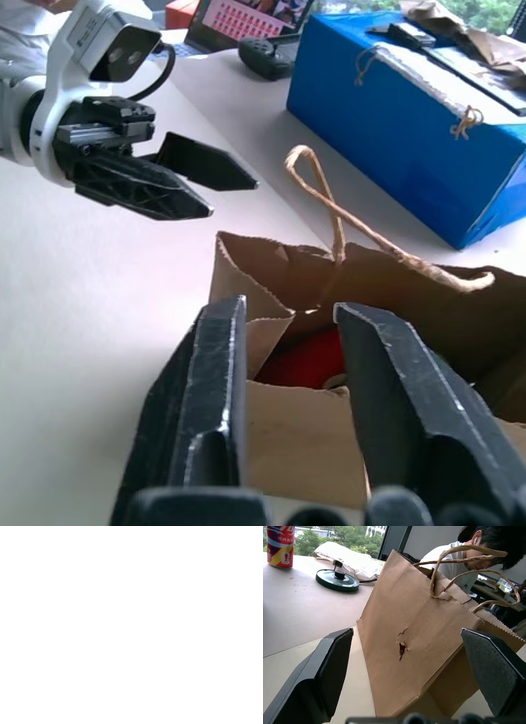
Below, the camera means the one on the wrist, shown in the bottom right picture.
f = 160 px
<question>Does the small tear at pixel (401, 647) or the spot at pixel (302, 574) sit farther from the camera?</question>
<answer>The spot at pixel (302, 574) is deeper.</answer>
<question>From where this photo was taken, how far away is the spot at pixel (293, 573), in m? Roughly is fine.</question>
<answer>I'd say 0.39 m.</answer>
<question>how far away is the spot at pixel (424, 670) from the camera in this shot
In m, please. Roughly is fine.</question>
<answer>About 0.13 m.</answer>
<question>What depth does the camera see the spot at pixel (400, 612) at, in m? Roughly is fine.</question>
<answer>It's about 0.18 m away.</answer>
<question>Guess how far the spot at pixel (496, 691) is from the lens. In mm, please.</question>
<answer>Roughly 71 mm from the viewpoint.</answer>
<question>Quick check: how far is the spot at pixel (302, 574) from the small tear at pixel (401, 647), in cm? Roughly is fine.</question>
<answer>Approximately 37 cm.</answer>
